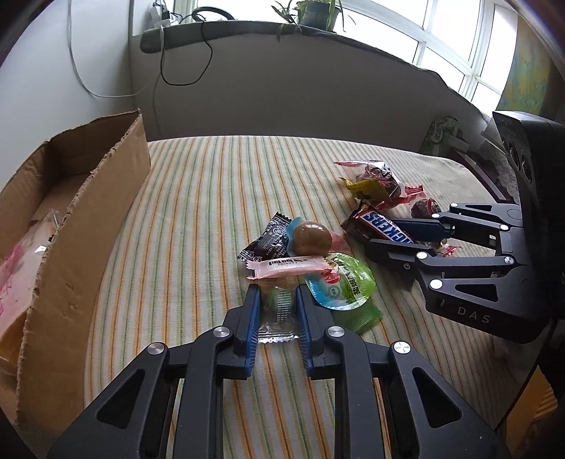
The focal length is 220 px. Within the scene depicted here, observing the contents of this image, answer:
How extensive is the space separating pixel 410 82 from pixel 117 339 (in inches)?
36.37

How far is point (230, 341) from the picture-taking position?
2.97 inches

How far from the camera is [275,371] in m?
0.098

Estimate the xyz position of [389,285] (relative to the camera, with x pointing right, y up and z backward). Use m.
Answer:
(0.083, -0.037, -0.143)

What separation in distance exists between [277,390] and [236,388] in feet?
0.069

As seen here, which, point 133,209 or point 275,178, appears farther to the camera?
point 275,178

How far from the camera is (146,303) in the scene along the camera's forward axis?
0.111 meters

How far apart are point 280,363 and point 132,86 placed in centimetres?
71.8

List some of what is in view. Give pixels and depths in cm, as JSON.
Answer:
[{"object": "striped cloth", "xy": [198, 197], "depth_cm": 17.3}]

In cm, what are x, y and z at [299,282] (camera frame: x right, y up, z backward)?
(1.2, -2.7, -12.2)

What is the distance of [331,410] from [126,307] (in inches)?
5.28

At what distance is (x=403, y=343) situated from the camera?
0.066m

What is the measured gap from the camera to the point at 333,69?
19.16 inches

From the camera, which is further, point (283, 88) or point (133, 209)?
point (283, 88)

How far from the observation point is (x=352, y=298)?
11.4cm

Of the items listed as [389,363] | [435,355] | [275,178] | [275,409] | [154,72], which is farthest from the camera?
[154,72]

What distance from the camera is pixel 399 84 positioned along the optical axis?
0.528 metres

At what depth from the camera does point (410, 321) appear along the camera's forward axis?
4.87 inches
